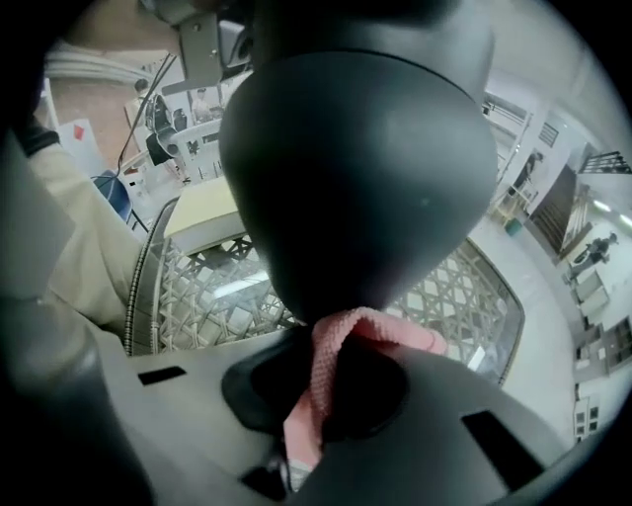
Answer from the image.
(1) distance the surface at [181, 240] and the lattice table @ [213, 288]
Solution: The vector from the surface at [181, 240] to the lattice table @ [213, 288] has a length of 8.3 centimetres.
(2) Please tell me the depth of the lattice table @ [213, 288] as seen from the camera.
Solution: The picture puts the lattice table @ [213, 288] at a depth of 17.1 centimetres.
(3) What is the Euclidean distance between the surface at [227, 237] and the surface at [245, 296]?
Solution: Between the surface at [227, 237] and the surface at [245, 296], the distance is 9.6 centimetres.
